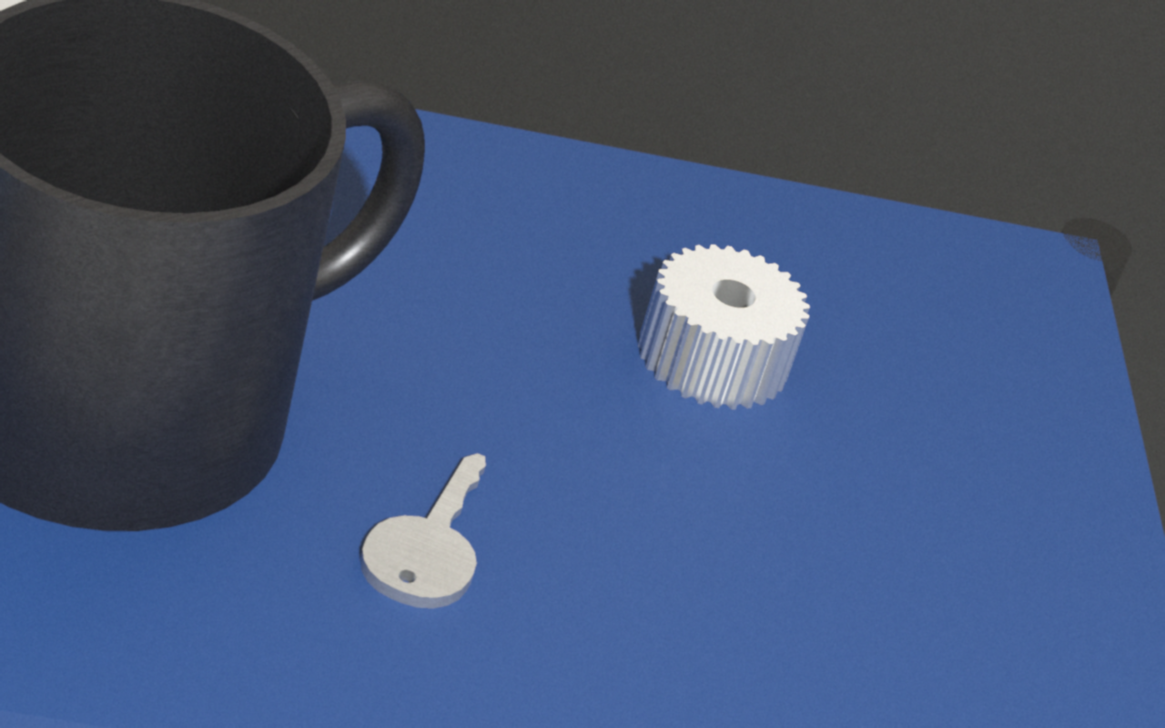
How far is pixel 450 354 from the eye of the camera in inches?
26.11

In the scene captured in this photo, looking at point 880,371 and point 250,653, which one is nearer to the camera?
point 250,653

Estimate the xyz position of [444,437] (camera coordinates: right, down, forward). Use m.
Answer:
(-0.032, 0.017, 0.639)

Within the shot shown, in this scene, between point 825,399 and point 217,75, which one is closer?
point 217,75

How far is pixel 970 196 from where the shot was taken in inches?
46.64

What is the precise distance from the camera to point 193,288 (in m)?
0.553

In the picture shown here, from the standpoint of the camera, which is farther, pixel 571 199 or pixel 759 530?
pixel 571 199

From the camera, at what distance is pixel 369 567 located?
0.596 m

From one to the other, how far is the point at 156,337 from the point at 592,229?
0.597 ft

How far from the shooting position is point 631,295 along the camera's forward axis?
0.697 m

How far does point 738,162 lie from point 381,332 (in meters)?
0.662

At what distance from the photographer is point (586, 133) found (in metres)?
1.402

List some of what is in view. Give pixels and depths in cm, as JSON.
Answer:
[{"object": "gear", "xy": [723, 327], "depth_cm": 66.1}, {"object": "key", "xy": [425, 549], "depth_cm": 60.4}]

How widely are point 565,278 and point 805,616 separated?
0.122 m

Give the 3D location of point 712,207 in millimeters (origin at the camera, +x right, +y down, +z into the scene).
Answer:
(34, -41, 735)

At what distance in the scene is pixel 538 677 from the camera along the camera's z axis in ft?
1.924

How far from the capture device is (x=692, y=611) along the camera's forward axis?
613 mm

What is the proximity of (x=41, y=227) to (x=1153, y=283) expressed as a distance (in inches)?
25.92
